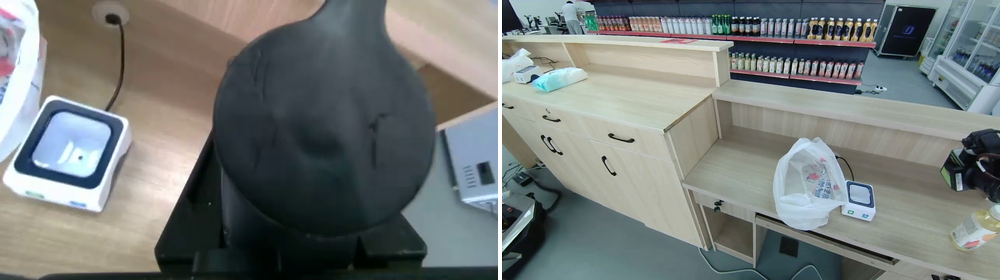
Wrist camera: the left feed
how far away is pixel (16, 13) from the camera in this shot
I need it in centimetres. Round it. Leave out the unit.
31
